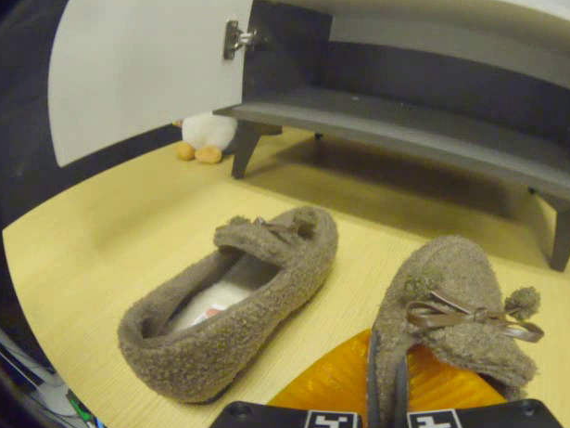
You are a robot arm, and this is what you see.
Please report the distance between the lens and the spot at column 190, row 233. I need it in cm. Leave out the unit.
36.0
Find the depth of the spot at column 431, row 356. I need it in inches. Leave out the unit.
3.9
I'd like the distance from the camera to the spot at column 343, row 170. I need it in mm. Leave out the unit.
496
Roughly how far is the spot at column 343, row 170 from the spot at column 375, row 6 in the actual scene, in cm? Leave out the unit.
31.8
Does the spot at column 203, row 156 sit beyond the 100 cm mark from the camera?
Nope.
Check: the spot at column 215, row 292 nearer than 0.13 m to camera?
Nope.
